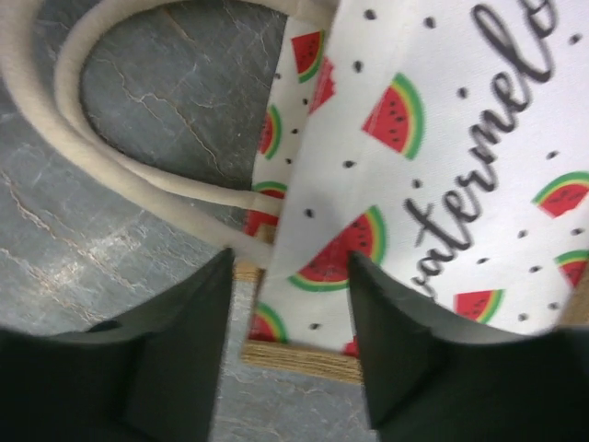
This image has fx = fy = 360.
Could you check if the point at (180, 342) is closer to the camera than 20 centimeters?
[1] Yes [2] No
[1] Yes
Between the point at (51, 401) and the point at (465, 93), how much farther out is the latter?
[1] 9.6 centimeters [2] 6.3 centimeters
[1] 9.6 centimeters
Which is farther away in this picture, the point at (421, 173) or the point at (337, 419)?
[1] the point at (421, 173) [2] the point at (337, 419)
[2] the point at (337, 419)
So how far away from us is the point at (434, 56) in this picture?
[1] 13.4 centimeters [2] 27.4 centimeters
[1] 13.4 centimeters
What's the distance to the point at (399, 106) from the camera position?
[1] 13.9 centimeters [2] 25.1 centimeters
[1] 13.9 centimeters
